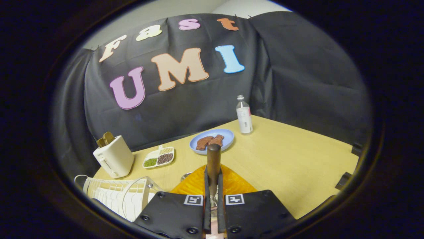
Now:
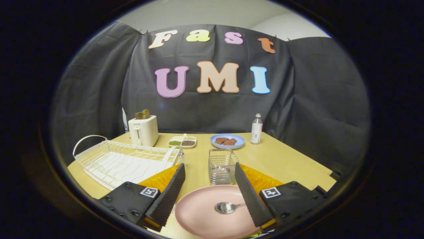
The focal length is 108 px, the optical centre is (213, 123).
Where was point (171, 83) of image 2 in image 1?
[130, 91]
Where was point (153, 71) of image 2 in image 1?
[108, 84]
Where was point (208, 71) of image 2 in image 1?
[166, 64]
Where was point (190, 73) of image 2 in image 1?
[146, 73]
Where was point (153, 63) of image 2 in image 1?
[106, 76]
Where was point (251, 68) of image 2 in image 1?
[216, 48]
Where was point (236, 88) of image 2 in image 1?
[204, 74]
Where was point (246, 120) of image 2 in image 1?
[228, 105]
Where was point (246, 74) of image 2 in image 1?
[212, 56]
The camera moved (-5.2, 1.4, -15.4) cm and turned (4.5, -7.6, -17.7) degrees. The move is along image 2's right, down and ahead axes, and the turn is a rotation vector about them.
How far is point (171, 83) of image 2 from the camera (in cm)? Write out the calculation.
Match in image 1: (130, 91)
Lens distortion: too large to triangulate
Depth ≈ 79.5 cm
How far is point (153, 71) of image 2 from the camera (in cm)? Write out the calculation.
Match in image 1: (108, 84)
Lens distortion: too large to triangulate
Depth ≈ 72.9 cm
